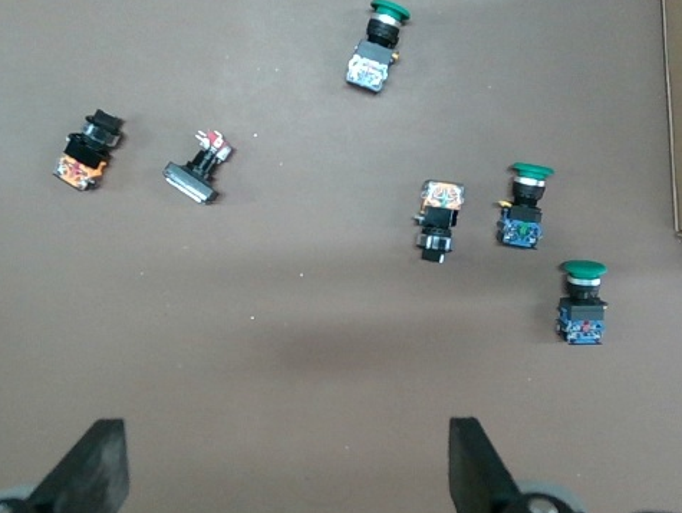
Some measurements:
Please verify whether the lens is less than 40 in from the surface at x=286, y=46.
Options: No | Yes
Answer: Yes
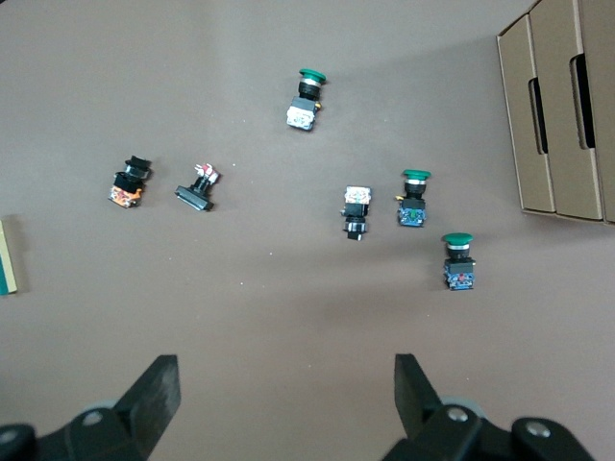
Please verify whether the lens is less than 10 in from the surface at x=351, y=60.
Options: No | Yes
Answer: No
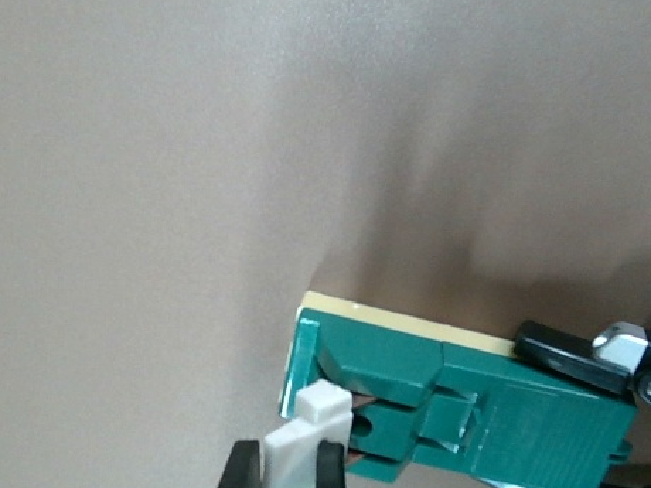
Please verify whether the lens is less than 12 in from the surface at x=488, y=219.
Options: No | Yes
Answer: Yes
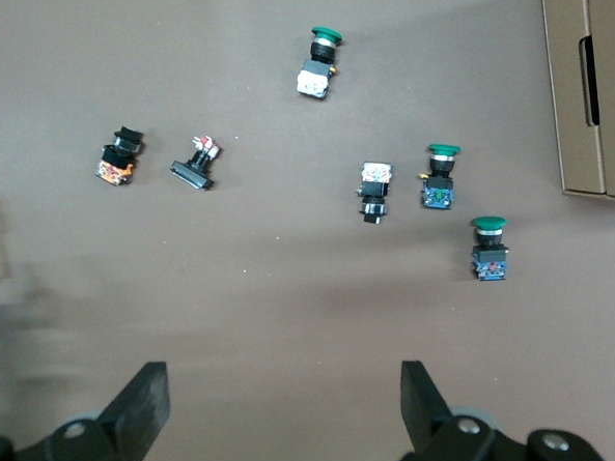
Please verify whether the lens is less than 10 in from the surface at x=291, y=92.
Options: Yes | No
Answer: No
